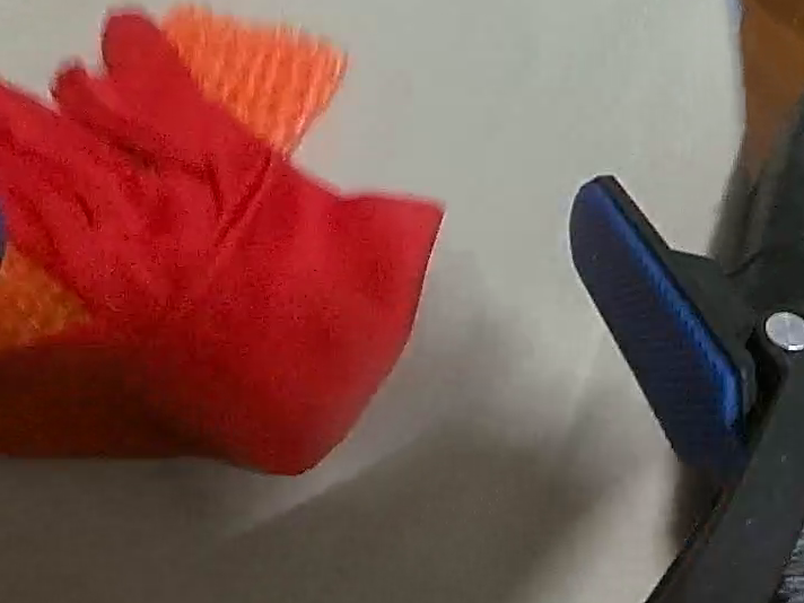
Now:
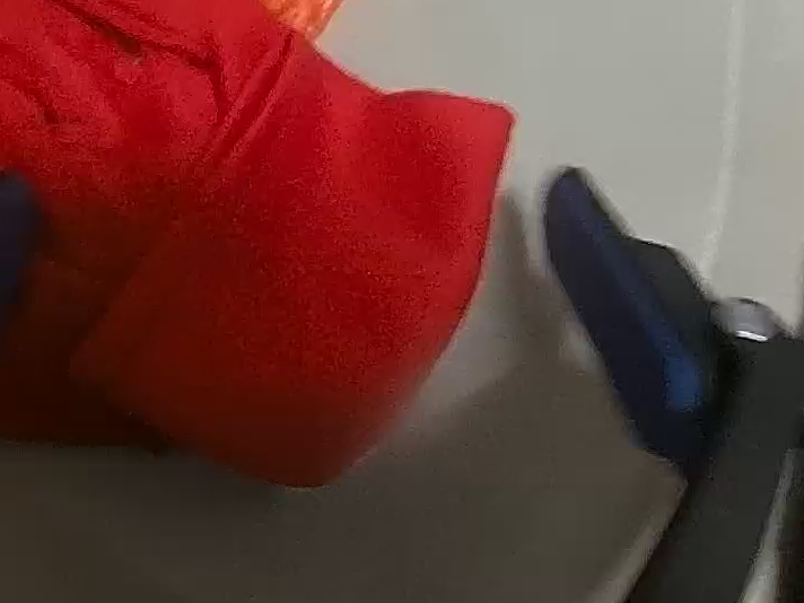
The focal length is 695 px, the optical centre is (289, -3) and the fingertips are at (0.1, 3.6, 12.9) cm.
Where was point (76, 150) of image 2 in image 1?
[110, 241]
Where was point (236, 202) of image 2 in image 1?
[231, 276]
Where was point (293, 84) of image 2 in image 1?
[272, 188]
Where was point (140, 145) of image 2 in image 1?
[158, 236]
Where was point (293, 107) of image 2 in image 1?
[273, 206]
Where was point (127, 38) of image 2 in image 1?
[145, 156]
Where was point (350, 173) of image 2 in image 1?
[317, 253]
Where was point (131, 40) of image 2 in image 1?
[148, 157]
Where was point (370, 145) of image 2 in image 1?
[332, 232]
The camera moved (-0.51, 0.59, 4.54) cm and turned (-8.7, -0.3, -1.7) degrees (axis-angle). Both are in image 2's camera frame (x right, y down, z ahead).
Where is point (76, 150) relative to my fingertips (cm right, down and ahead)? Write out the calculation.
Same point in image 1: (110, 241)
Lens distortion: too large to triangulate
Depth ≈ 11.8 cm
Right of the camera ≈ -3.8 cm
Down from the camera ≈ 2.8 cm
Offset = (right, down, depth) - fingertips = (-3.8, 2.8, 11.8) - (0.1, 3.6, 12.9) = (-3.9, -0.8, -1.1) cm
Is that point where the fingertips would close? maybe
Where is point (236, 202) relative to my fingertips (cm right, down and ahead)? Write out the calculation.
Same point in image 1: (231, 276)
Lens distortion: too large to triangulate
Depth ≈ 11.0 cm
Right of the camera ≈ -0.9 cm
Down from the camera ≈ 3.4 cm
Offset = (right, down, depth) - fingertips = (-0.9, 3.4, 11.0) - (0.1, 3.6, 12.9) = (-1.0, -0.2, -1.9) cm
Is that point where the fingertips would close? yes
